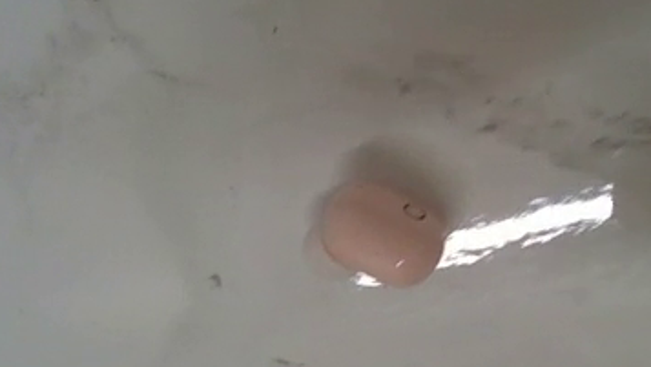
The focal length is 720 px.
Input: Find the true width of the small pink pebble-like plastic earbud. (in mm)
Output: 16mm
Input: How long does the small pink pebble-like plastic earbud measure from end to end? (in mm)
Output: 23mm
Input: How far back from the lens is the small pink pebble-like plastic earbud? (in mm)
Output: 128mm
